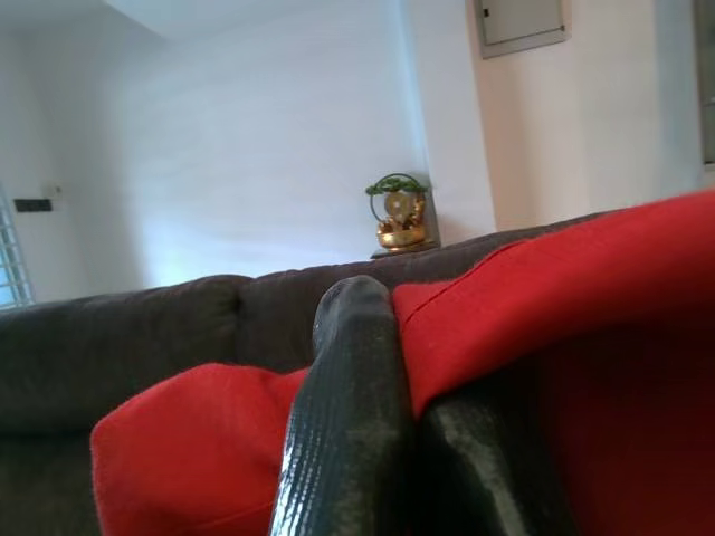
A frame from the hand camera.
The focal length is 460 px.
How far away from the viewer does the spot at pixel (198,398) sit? It's 0.096 metres away.
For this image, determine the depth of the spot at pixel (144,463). About 0.088 metres.
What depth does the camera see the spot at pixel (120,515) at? It's about 0.087 metres away.
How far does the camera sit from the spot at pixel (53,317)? Depth: 0.861 metres.
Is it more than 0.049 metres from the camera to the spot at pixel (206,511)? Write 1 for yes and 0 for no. 1
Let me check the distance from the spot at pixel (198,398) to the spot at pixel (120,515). Somewhere around 0.025 metres.
